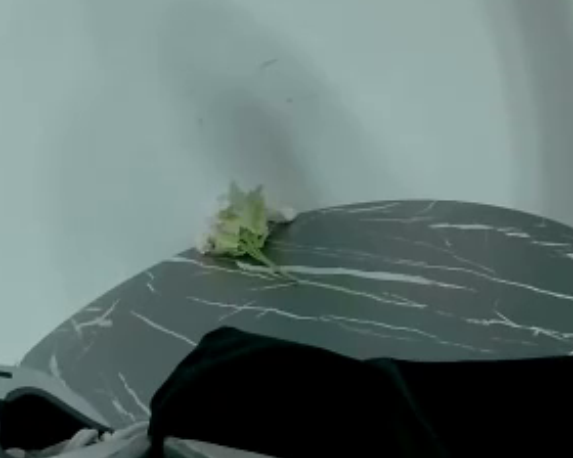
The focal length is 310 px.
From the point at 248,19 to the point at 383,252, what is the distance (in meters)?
0.461

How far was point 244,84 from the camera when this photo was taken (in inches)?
22.43

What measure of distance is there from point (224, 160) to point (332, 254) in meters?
0.285

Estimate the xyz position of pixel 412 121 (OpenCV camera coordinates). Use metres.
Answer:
(0.255, -0.212, 0.650)

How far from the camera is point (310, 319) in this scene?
0.307m

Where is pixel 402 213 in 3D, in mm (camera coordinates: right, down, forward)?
(182, -27, 519)

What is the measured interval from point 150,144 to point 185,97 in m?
0.109

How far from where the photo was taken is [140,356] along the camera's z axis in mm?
296

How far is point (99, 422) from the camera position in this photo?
0.576ft

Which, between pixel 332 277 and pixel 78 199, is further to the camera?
pixel 78 199

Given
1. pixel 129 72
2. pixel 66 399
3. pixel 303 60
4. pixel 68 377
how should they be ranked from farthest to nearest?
pixel 303 60 → pixel 129 72 → pixel 68 377 → pixel 66 399

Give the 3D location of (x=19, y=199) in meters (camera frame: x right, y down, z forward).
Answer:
(-0.536, -0.091, 0.489)

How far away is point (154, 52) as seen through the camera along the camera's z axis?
51.5 centimetres

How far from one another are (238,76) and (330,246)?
1.140 ft

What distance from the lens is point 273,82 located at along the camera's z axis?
0.581 m

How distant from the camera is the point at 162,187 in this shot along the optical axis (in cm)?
57.1

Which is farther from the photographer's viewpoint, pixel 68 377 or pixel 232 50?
pixel 232 50

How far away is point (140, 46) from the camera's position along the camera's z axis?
19.86 inches

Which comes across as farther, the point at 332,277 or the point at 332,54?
the point at 332,54

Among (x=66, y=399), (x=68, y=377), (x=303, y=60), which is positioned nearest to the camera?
(x=66, y=399)

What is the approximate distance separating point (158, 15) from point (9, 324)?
0.776 meters

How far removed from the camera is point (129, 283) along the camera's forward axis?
0.526 metres

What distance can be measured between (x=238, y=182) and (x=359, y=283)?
0.337 meters
